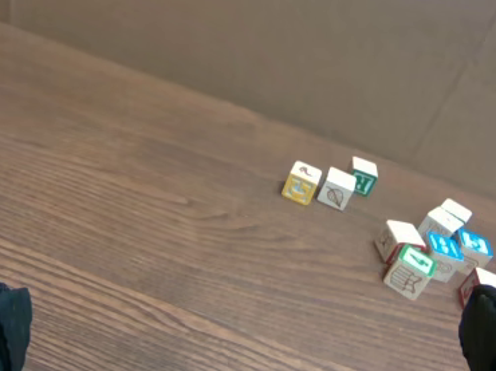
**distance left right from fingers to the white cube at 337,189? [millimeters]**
right: 114

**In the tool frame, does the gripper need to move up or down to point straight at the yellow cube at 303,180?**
down

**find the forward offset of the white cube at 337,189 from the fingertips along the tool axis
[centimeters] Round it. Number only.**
33

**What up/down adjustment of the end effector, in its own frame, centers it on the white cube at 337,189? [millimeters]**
down: 162

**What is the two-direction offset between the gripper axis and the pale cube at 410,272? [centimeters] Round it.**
right: 16, down: 18

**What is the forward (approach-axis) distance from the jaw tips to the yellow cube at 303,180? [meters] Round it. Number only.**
0.32

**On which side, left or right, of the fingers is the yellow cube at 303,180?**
right

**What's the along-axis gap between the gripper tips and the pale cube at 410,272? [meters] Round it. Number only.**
0.22

